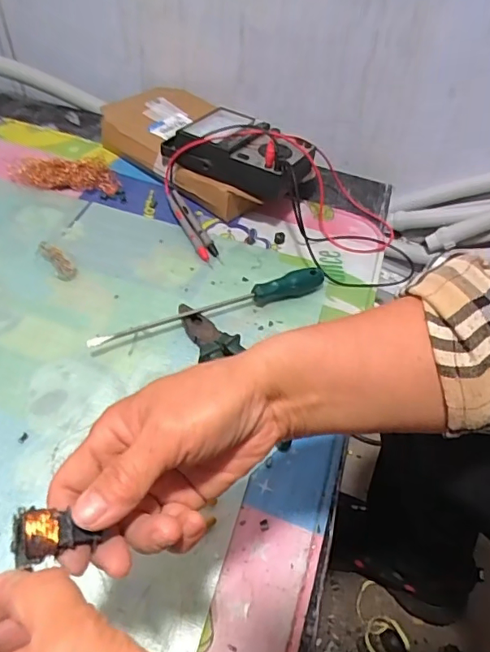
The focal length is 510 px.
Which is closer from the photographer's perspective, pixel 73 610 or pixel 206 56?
pixel 73 610

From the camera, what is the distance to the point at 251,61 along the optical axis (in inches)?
32.32

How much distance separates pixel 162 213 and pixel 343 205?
0.948 feet

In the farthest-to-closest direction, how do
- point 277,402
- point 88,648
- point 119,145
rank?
point 119,145 → point 277,402 → point 88,648

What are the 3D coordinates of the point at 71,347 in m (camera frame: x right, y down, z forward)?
(-0.186, 0.023, 0.541)

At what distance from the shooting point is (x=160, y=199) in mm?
716

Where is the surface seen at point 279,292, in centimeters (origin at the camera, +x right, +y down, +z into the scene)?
(4.0, -4.0, 59.8)

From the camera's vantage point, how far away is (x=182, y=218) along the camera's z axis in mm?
680

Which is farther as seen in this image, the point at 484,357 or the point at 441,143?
the point at 441,143

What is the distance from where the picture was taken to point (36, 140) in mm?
800

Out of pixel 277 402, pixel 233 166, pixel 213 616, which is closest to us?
pixel 277 402

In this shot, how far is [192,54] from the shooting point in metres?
0.83

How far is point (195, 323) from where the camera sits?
55.6cm

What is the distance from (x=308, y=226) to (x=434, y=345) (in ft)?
1.47

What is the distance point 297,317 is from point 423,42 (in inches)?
18.74

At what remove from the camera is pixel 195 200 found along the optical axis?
70.9 cm

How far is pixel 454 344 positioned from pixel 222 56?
2.349 feet

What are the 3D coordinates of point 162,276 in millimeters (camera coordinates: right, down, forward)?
(-103, -61, 622)

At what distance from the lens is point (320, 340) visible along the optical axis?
291 mm

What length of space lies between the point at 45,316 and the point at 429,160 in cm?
69.6

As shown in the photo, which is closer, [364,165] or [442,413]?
[442,413]

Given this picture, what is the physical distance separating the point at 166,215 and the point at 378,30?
16.78 inches

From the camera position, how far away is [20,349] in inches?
21.05
